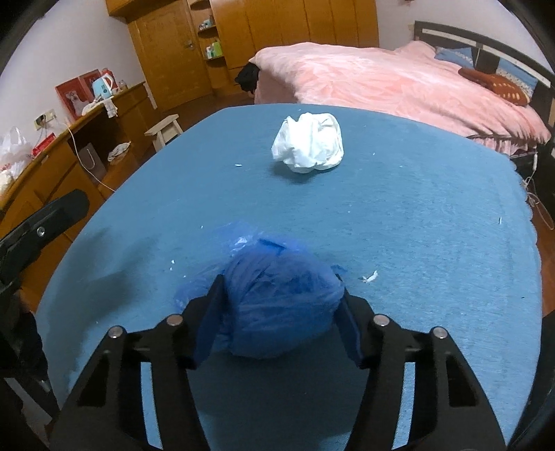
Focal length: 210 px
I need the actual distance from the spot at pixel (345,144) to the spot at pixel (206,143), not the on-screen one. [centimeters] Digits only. 20.7
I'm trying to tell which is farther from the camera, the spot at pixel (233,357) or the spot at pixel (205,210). spot at pixel (205,210)
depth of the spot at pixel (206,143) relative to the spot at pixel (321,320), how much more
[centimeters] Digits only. 20.5
